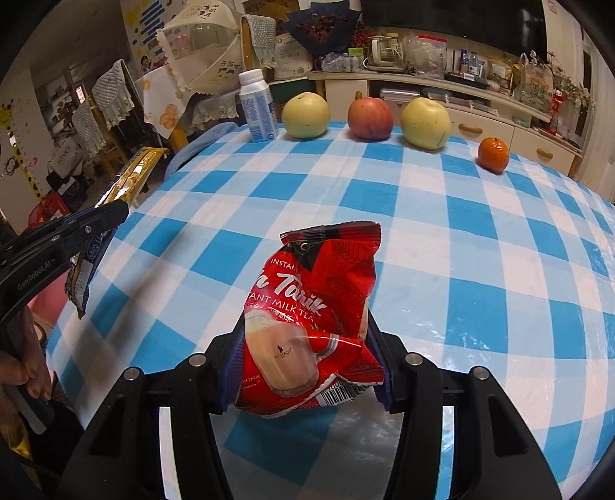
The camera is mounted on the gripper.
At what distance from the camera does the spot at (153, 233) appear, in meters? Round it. about 0.26 m
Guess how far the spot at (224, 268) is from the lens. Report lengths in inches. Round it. about 8 in
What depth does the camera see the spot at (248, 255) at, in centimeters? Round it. about 21 cm
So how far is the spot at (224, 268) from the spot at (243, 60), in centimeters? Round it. about 134 cm
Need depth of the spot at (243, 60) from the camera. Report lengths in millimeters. about 941 mm
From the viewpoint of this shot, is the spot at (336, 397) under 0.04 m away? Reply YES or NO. NO
